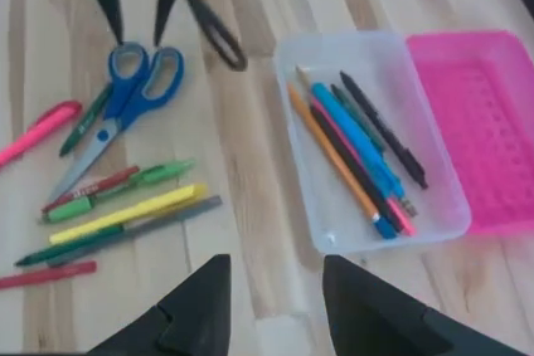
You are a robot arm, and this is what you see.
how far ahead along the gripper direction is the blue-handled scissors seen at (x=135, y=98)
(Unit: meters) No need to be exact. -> 0.30
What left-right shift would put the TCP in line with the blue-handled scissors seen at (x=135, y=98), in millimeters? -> left by 110
